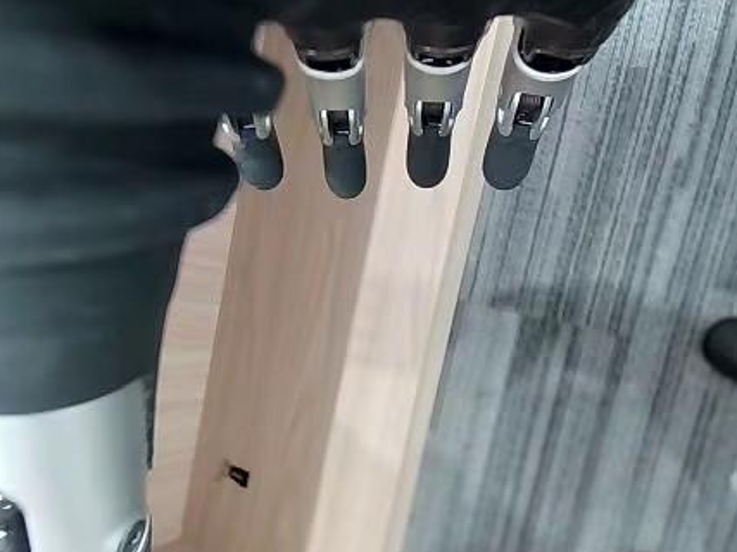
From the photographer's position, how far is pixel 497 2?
7.8cm

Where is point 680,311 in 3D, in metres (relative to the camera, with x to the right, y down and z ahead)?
(0.324, 0.038, 0.599)

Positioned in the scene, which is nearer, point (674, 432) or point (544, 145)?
point (674, 432)

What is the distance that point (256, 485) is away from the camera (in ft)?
2.509

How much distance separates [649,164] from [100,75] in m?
0.672

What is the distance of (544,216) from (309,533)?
1.681ft

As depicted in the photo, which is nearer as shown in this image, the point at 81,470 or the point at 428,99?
the point at 81,470

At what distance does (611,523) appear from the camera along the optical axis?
0.614m

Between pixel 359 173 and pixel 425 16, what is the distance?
10.5 centimetres

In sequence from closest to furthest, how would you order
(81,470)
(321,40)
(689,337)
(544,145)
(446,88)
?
(81,470) → (321,40) → (446,88) → (689,337) → (544,145)

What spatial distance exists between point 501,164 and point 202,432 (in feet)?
2.497

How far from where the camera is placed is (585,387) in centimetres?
63.7

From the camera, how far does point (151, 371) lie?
59 mm

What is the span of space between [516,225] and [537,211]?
0.028 metres

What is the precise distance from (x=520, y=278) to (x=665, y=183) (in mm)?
178

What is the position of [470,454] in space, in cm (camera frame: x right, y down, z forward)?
(12.8, 22.7, 69.5)

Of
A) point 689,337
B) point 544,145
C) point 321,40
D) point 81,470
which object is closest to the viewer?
point 81,470

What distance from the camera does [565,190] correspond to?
0.664m

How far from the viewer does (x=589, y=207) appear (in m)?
0.649

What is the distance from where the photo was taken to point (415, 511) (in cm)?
72.5

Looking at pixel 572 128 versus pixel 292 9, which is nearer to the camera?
pixel 292 9

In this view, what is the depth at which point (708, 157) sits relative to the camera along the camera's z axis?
0.597 m

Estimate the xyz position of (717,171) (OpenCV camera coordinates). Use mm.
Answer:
(352, -105, 592)
